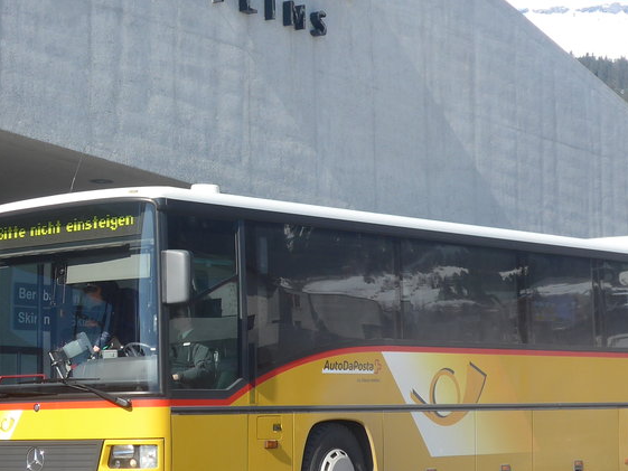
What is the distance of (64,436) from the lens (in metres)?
12.0

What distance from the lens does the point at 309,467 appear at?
1305 cm

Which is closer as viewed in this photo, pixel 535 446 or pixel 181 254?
pixel 181 254

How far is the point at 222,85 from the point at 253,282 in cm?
652

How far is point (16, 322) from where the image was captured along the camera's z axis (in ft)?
41.0

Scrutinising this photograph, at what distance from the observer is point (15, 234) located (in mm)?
12648

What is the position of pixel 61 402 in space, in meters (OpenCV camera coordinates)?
(-2.23, 1.47, 12.07)

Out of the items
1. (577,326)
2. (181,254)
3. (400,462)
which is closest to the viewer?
(181,254)

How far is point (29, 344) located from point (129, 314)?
3.74ft

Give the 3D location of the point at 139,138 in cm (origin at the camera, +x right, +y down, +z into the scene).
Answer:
(-214, -119, 1683)

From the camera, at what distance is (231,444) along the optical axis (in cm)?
1216

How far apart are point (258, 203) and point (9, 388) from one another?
2837 millimetres

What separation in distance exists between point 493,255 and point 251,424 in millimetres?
4230

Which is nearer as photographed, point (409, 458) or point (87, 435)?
point (87, 435)

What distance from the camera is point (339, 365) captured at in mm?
13343

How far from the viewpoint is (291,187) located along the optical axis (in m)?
20.1

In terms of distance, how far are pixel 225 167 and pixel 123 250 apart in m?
6.71

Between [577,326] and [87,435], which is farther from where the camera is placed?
[577,326]

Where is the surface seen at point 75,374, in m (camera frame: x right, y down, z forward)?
(-2.09, 1.21, 11.96)

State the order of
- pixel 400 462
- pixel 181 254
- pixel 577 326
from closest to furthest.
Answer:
pixel 181 254 < pixel 400 462 < pixel 577 326

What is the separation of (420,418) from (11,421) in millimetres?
4238

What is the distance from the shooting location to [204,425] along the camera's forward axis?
11.9 m

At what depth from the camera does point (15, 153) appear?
15.9 meters
